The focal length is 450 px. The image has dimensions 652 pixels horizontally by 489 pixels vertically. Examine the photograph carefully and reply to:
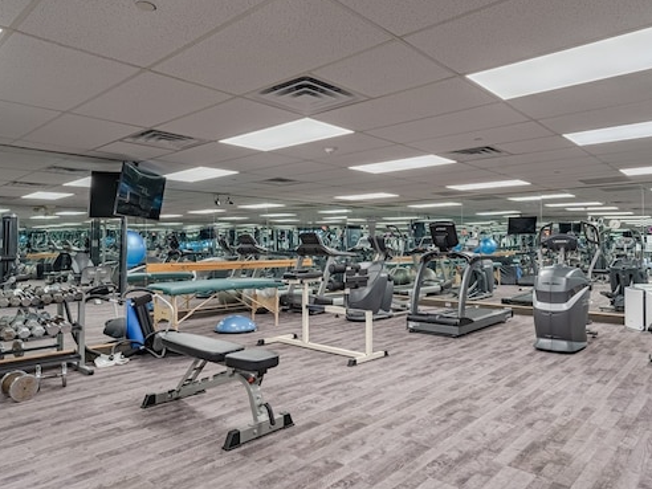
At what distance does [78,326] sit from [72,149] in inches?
89.2

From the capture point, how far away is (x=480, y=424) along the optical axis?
116 inches

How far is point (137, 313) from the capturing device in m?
4.77

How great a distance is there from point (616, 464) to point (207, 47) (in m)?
3.33

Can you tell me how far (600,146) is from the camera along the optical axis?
510cm

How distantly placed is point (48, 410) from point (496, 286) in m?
11.2

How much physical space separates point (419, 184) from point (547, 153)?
288 cm

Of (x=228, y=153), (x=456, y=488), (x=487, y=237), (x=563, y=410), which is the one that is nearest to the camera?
(x=456, y=488)

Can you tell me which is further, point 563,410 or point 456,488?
point 563,410

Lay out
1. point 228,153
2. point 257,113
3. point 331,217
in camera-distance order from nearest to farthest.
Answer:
point 257,113
point 228,153
point 331,217

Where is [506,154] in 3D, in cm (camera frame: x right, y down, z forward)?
(231, -115, 562)

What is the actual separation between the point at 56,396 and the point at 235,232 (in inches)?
281

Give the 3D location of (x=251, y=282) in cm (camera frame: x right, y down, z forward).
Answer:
(-105, 54, 640)

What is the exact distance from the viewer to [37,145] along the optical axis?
5178 mm

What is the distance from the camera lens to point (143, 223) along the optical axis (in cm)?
780

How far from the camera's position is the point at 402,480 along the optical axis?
2290 mm

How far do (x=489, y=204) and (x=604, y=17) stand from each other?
328 inches

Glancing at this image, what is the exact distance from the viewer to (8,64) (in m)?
2.98

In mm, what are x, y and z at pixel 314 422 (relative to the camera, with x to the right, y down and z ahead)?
(-72, 1189, 3048)

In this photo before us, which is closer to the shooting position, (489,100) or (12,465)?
(12,465)

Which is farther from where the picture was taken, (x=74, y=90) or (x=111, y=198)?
(x=111, y=198)

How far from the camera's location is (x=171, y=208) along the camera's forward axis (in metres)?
10.2

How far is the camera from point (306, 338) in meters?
5.27
